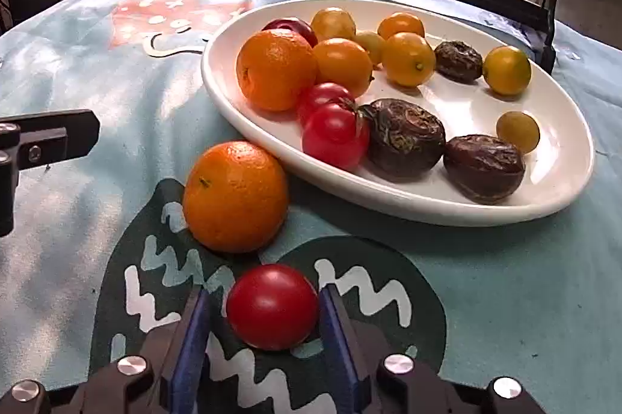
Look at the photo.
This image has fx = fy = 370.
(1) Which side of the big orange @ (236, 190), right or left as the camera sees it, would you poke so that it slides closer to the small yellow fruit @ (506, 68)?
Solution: left
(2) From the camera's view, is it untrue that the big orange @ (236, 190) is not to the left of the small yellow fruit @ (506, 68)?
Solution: yes
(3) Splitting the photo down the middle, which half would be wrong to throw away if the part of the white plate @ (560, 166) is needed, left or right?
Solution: right
